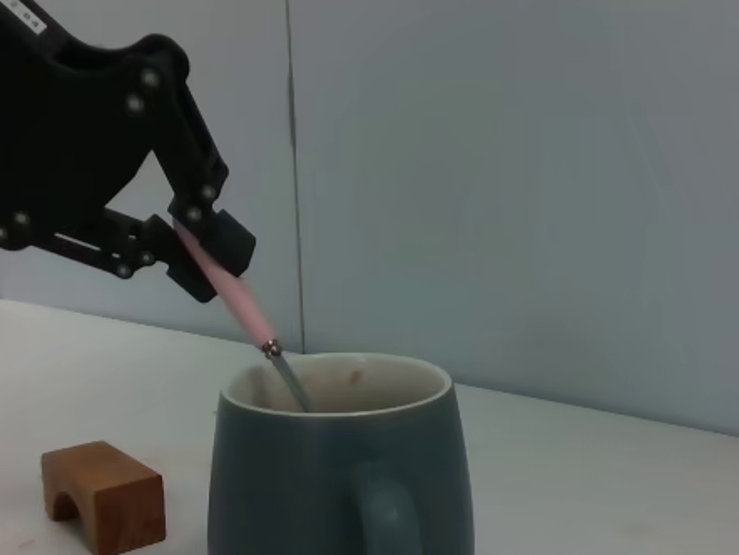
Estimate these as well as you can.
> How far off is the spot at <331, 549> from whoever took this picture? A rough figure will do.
31 cm
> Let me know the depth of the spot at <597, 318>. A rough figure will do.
58 cm
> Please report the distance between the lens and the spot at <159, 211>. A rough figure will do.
80 cm
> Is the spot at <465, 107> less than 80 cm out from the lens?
yes
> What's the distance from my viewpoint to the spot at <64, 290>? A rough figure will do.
90 cm
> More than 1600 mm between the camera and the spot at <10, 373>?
no
